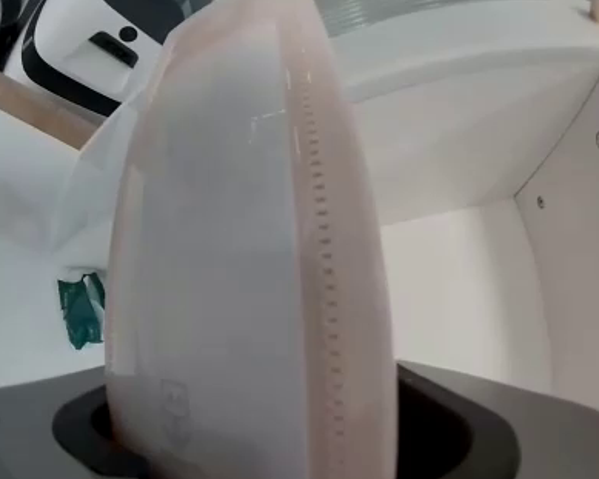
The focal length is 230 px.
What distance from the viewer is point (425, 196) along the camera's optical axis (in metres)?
0.251

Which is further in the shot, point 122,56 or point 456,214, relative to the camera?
point 122,56

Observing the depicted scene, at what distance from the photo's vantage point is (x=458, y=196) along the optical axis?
254mm

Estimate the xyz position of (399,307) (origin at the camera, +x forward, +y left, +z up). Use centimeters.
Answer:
(28.3, -13.0, -8.6)

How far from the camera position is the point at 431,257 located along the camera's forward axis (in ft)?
0.935

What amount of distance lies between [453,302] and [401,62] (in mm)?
265

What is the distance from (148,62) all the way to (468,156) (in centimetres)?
82.9

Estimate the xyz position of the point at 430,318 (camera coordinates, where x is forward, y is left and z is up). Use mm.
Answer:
(264, -164, -95)

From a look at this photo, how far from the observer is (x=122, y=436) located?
0.051 metres

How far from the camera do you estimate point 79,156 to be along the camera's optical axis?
1.229ft

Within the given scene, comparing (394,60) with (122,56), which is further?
(122,56)

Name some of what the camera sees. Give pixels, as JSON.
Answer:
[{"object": "box", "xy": [247, 248]}]

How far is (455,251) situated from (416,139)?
17.9cm

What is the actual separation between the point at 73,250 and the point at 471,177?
1.861ft

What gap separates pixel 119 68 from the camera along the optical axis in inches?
19.34

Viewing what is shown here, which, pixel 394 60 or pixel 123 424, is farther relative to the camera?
pixel 394 60

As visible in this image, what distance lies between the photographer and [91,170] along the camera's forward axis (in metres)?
0.348

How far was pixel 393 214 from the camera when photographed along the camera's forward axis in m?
0.291
